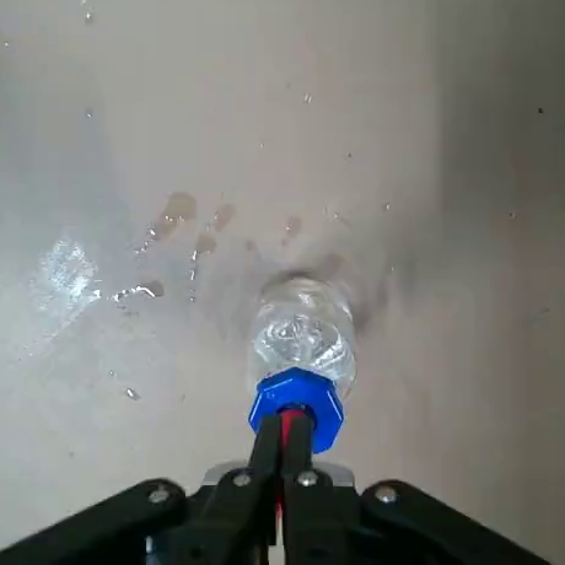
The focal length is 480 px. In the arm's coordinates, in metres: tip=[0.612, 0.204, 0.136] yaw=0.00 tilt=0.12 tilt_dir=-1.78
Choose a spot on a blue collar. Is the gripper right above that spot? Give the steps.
Blue collar: pixel (296, 399)
Where the gripper would land: (293, 406)
Offset right in the image ≈ 0.001 m
Offset up in the image ≈ 0.003 m
Image right, in the arm's axes = (cos(yaw), sin(yaw)) = (cos(0.00), sin(0.00)) = (1.000, 0.000)
Image up, in the arm's axes = (-sin(yaw), cos(yaw)) = (0.000, 1.000)
Move = offset right × image right + offset up × image up = 0.001 × (1.000, 0.000) + 0.003 × (0.000, 1.000) = (0.001, 0.003) m
New position = tip + move = (0.612, 0.204) + (0.001, 0.003) = (0.613, 0.207) m
Length of the move = √(0.001² + 0.003²) = 0.003 m
Lined up (within 0.02 m)? 0.003 < 0.02, so yes
